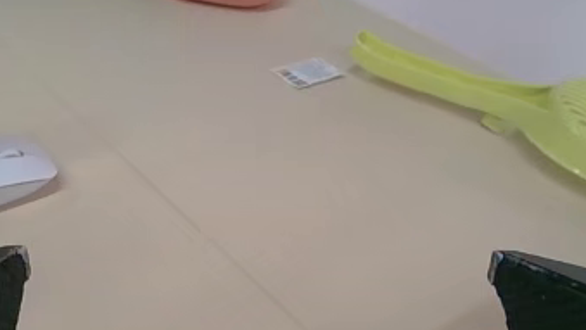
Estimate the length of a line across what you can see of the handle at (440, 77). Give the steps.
True size ≈ 15.8 cm
Edge pixels: (354, 51), (545, 109)
Size in the image = √((545 - 354)² + (109 - 51)²) = 200 px
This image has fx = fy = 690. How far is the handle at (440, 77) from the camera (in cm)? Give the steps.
Depth = focal length · true size / size in the image = 690 · 15.8 / 200 = 54.5 cm
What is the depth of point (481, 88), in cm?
54.1
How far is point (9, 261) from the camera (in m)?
0.095
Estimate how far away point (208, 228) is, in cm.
40.4
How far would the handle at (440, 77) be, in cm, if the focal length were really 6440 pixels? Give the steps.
Depth = focal length · true size / size in the image = 6440 · 15.8 / 200 = 508.8 cm
